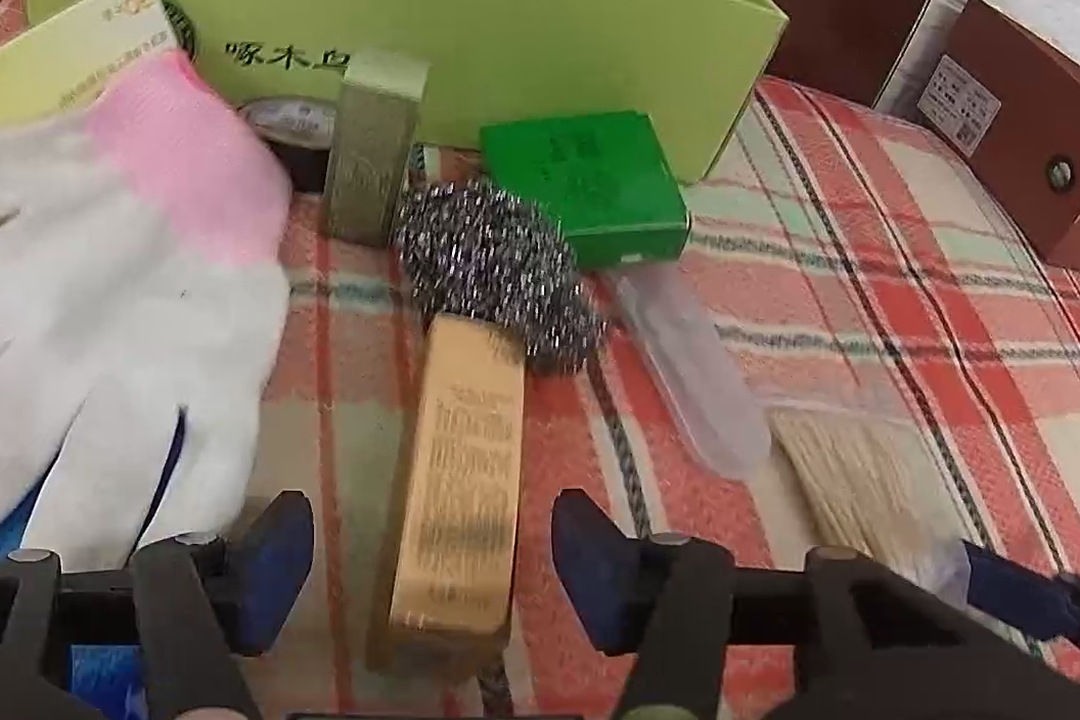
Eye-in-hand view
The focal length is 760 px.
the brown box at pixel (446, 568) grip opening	2.3 cm.
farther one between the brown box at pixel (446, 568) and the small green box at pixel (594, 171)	The small green box.
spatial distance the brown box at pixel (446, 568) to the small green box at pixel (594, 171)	15.7 cm.
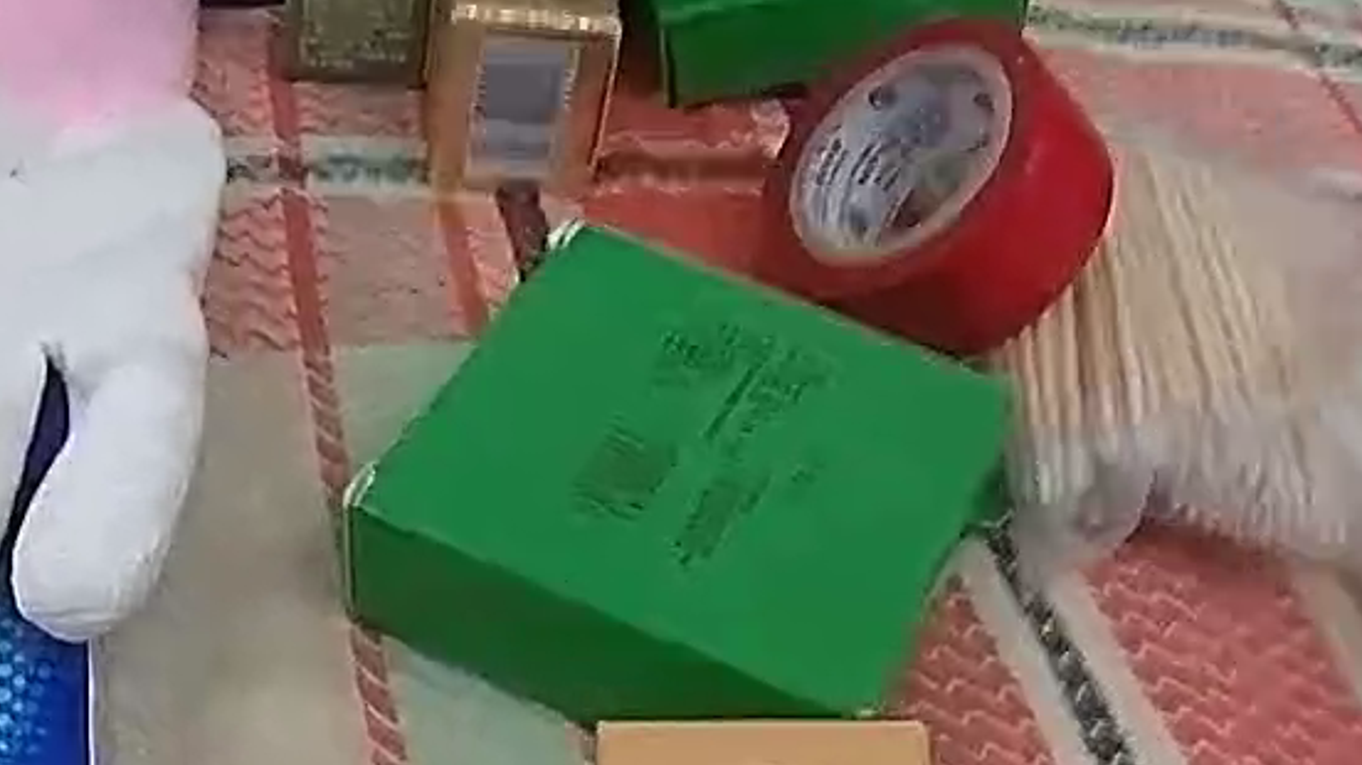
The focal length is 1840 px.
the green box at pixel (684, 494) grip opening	5.9 cm.
